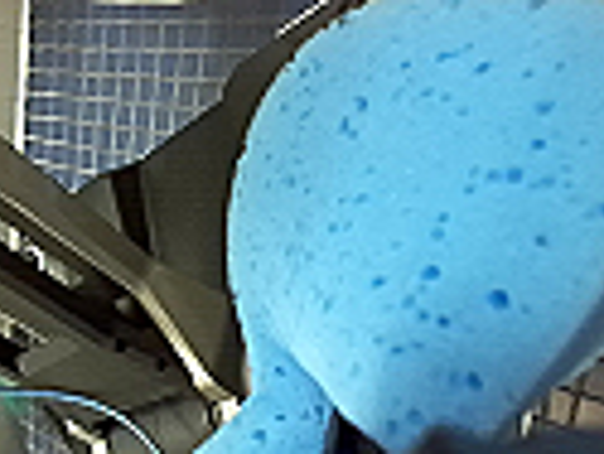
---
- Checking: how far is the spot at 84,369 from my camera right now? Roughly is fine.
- 12 inches.
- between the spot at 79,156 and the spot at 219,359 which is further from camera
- The spot at 79,156.
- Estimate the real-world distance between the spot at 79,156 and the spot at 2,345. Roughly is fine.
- 27 inches.
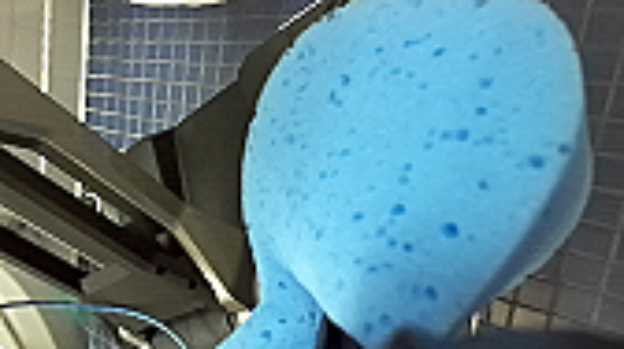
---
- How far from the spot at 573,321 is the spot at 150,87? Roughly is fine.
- 40 inches.
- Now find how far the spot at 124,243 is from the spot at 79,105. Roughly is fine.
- 35 inches.
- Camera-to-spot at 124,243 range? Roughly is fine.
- 11 inches.
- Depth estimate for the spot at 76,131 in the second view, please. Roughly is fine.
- 10 inches.
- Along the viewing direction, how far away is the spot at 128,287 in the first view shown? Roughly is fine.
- 12 inches.
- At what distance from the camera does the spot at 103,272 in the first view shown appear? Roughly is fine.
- 12 inches.
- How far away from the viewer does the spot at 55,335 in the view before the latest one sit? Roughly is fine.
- 11 inches.
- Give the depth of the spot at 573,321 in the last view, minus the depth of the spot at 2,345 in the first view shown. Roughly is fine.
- 8 inches.
